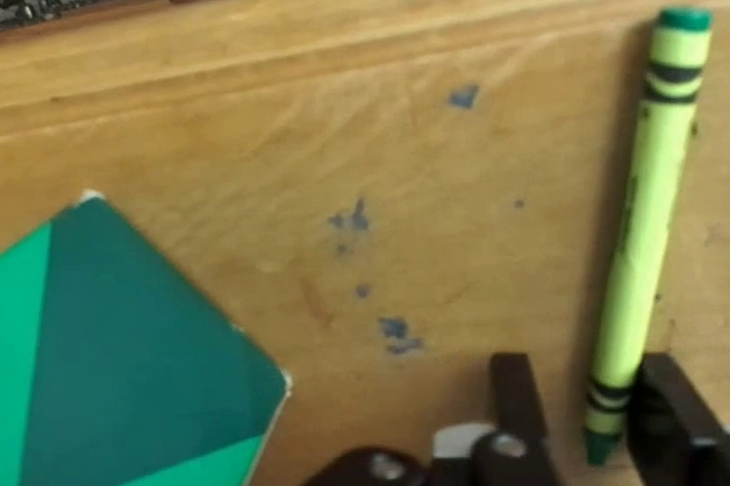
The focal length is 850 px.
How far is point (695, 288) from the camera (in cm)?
16.0
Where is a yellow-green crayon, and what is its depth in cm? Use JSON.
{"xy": [645, 213], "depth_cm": 14.9}
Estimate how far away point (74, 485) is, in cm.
11.9
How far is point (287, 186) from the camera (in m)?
0.16
